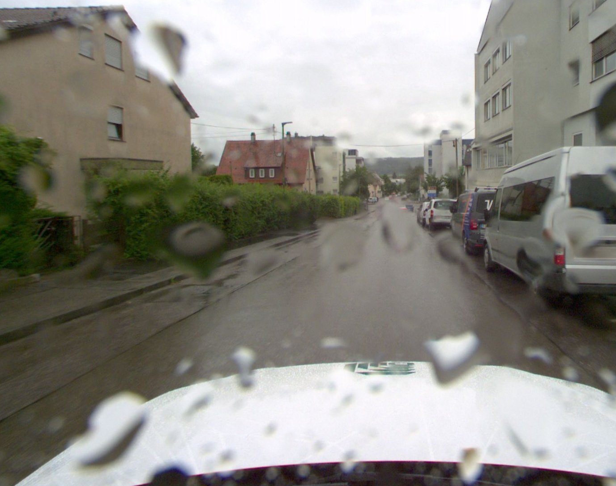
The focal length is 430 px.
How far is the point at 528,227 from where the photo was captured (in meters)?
5.86

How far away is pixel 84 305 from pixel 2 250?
2099 millimetres

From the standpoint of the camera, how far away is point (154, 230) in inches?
481

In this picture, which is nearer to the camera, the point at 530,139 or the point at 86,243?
the point at 86,243

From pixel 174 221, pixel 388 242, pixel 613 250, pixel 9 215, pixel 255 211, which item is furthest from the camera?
pixel 255 211

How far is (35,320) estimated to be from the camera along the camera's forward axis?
625 centimetres

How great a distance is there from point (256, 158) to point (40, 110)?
3875 centimetres

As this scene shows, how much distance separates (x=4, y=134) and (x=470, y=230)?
417 inches

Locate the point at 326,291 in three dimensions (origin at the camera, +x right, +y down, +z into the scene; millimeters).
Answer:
(389, 801, 7680)

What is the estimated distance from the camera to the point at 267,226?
22.4 m

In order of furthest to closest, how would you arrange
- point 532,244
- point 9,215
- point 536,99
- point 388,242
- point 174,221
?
point 536,99 > point 388,242 > point 174,221 > point 9,215 > point 532,244

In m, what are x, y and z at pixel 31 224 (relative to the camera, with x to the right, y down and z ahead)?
(-4.81, -0.38, 8.59)

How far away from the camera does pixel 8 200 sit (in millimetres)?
7966

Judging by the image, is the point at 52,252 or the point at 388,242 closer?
the point at 52,252

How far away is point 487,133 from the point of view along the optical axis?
34621mm

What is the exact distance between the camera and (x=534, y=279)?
6151 mm

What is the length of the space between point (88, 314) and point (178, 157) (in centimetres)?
1633

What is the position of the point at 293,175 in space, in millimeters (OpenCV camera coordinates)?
(-1270, -7780, 50207)

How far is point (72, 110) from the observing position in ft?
49.7

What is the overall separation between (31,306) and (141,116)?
13.7 m

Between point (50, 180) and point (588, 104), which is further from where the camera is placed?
point (588, 104)

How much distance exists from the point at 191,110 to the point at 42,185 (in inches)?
612

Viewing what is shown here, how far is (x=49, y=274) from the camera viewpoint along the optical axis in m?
9.72
